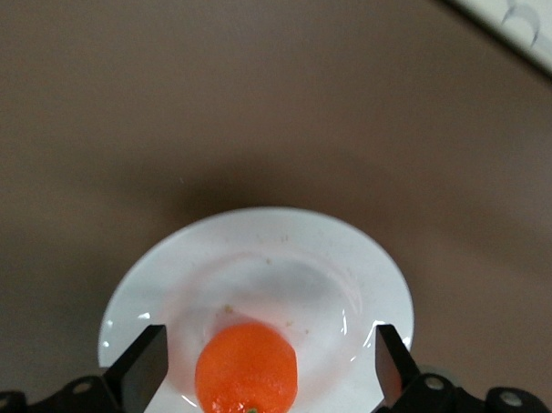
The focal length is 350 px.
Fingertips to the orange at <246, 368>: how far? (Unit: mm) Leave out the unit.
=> 88
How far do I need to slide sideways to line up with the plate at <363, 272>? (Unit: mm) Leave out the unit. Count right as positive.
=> +60
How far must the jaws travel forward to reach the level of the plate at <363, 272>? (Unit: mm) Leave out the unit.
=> 90
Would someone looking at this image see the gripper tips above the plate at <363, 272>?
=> no
